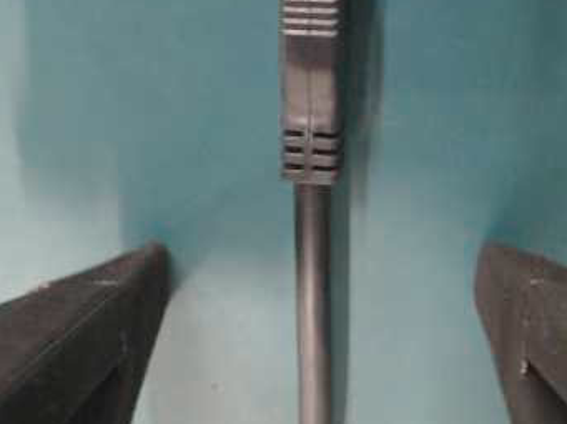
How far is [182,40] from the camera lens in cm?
15.3

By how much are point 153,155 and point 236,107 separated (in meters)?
0.015

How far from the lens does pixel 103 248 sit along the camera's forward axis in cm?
16.8

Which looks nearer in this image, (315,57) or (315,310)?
(315,57)

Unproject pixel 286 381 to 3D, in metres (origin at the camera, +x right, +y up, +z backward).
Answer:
(0.001, -0.028, -0.176)

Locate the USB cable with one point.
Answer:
(313, 323)

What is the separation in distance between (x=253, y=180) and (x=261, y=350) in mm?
30

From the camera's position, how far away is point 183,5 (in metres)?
0.151

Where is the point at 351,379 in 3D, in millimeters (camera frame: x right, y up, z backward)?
(11, -27, -175)

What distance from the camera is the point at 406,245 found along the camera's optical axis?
0.164 metres

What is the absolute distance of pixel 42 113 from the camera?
0.523 ft

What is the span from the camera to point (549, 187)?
0.158 meters

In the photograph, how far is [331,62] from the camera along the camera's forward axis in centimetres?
14.0

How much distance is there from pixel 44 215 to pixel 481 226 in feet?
0.218

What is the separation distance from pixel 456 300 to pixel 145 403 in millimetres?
54

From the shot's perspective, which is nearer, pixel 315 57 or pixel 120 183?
pixel 315 57

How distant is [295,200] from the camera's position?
0.521 feet
